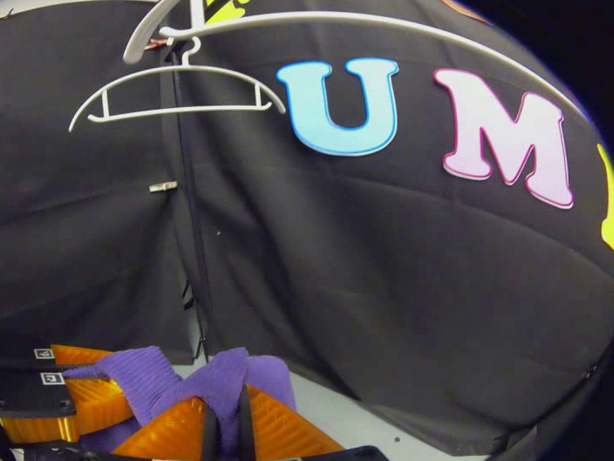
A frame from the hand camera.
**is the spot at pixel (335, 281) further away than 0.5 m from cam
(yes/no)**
Yes

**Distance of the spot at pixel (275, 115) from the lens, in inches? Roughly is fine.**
26

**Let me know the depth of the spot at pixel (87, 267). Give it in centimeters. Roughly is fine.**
64

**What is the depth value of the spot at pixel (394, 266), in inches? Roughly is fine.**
25

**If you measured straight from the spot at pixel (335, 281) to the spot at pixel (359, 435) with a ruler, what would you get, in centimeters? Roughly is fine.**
62

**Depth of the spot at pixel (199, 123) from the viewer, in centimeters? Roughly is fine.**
70

